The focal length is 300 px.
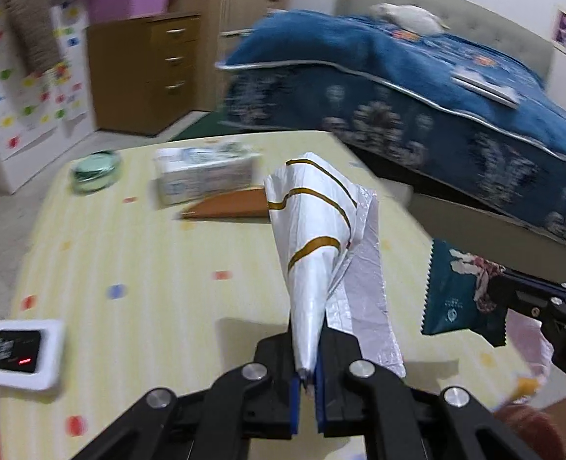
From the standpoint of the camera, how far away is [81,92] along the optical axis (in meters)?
1.188

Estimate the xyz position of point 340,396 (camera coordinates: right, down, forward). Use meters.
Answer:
(0.014, 0.043, 0.069)

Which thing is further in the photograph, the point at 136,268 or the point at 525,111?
the point at 525,111

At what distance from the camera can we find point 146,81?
45.33 inches

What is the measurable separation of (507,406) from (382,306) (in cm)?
16.6

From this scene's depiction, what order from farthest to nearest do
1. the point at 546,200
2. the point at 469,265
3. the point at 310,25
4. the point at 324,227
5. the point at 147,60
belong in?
the point at 147,60, the point at 546,200, the point at 310,25, the point at 469,265, the point at 324,227

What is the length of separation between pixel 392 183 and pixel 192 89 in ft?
4.266

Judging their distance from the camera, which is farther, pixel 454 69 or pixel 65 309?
pixel 454 69

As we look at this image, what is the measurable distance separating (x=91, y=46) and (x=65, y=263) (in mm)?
1465

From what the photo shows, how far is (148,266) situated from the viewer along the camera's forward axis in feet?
0.821

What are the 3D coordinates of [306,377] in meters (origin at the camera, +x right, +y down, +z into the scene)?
(0.006, 0.042, 0.079)

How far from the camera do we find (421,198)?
0.661 m

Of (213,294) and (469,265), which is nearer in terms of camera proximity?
(469,265)

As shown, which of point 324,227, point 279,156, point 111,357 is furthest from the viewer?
point 279,156

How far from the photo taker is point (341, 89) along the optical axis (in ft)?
1.776

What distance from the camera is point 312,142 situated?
18.28 inches

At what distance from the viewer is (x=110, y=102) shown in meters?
1.265

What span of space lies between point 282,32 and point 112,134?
4.229 ft

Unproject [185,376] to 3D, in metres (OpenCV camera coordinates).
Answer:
(-0.068, 0.099, 0.182)

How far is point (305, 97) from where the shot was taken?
575 mm

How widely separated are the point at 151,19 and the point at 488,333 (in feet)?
4.695

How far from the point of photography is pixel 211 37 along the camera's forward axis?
130.8 cm

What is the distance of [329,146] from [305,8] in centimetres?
237.0
